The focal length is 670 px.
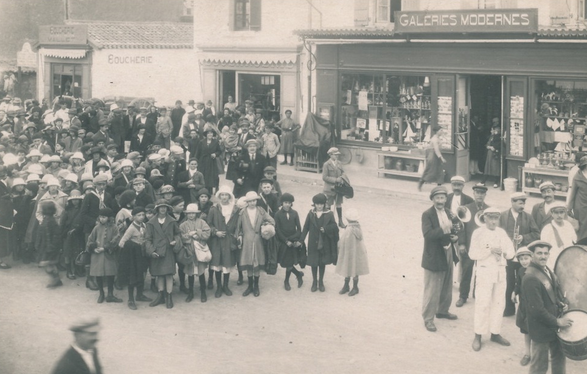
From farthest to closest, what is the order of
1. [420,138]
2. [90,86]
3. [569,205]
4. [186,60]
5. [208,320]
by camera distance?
[186,60]
[90,86]
[420,138]
[208,320]
[569,205]

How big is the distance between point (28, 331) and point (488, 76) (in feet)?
25.8

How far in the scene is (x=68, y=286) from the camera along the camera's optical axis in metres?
9.33

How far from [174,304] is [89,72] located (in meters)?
7.85

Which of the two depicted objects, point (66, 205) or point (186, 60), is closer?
point (66, 205)

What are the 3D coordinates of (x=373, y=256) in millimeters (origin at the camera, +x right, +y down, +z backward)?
(1206, 1041, -10068)

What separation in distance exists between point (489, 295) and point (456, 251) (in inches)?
46.0

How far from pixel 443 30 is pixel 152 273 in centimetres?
630

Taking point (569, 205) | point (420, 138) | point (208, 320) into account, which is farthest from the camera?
point (420, 138)

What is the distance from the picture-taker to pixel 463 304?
8.88m

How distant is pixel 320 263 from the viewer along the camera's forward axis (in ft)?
31.6

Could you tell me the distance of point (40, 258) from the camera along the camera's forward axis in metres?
9.51

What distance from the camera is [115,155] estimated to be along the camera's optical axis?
42.0ft

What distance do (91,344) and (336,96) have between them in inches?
444

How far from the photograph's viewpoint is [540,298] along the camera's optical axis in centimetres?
644

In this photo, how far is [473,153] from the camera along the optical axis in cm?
957

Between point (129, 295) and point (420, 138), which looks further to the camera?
point (420, 138)

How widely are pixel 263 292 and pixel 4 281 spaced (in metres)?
3.47

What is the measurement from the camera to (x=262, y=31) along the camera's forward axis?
18.1m

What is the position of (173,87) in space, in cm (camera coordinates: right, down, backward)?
(-345, -285, -1934)

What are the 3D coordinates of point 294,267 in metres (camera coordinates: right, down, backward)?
(0.01, 1.18, -9.85)

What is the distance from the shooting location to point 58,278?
30.6ft

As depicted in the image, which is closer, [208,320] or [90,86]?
[208,320]
